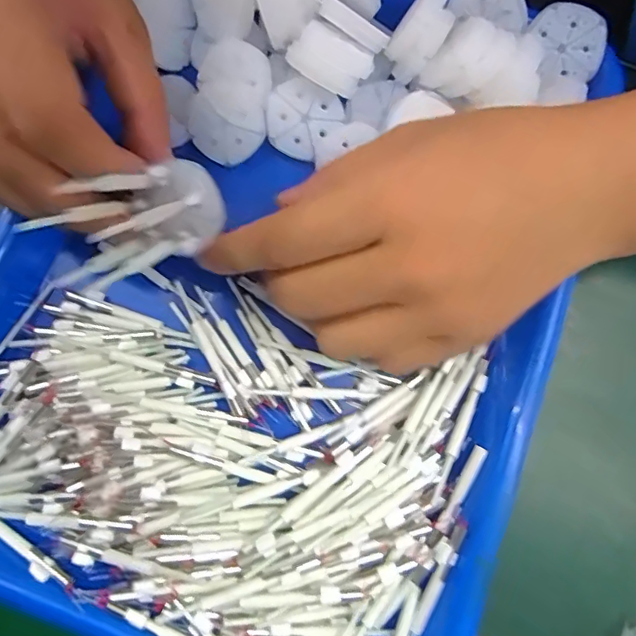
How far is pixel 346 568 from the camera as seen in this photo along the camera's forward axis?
0.685 feet

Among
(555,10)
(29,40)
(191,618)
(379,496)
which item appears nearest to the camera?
(29,40)

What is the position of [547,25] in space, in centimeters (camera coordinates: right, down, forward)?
(10.9, -14.0, 24.7)

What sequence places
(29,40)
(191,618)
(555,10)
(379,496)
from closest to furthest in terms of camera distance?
(29,40) → (191,618) → (379,496) → (555,10)

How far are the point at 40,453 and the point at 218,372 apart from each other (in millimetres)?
80

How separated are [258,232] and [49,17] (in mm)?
101

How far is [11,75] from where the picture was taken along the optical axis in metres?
0.161

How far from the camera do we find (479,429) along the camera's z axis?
22.9 cm

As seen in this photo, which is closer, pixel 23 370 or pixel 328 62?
pixel 23 370

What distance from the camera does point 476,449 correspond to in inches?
8.79

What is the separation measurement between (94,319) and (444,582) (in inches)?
7.52

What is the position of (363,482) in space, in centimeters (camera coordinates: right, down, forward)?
(1.8, 7.0, 22.1)

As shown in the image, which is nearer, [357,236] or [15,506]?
[357,236]

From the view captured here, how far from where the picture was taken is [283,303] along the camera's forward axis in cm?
20.9

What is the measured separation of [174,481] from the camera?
0.215 m

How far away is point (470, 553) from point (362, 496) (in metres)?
0.048

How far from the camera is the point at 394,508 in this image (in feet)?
0.711

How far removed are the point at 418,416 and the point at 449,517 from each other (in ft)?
0.140

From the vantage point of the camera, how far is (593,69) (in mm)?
249

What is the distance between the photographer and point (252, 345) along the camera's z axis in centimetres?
24.0

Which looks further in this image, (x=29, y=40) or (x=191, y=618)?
(x=191, y=618)

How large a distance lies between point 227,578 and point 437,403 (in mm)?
113

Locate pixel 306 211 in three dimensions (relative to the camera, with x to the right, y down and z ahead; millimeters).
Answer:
(-5, -38, 184)
